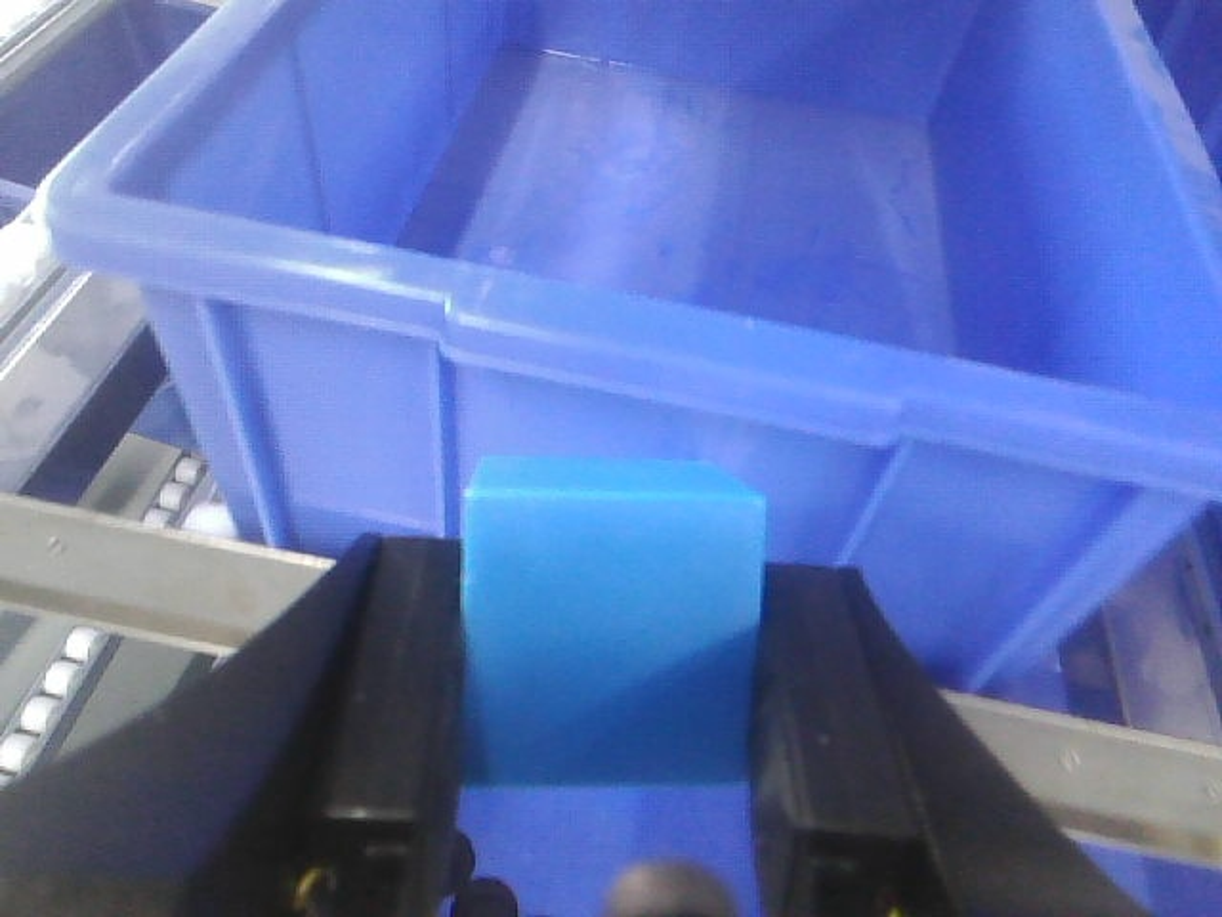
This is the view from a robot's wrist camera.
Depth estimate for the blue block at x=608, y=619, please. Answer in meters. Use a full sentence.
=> In camera coordinates, the blue block at x=608, y=619 has a depth of 0.105 m.
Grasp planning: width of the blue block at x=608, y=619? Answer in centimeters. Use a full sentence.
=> Width-wise, the blue block at x=608, y=619 comes in at 3.3 cm.
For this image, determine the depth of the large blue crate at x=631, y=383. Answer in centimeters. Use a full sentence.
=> The distance from the camera to the large blue crate at x=631, y=383 is 26.2 cm.
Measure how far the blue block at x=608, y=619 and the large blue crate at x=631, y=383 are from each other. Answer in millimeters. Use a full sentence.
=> Measured point to point, the blue block at x=608, y=619 and the large blue crate at x=631, y=383 are 161 mm apart.
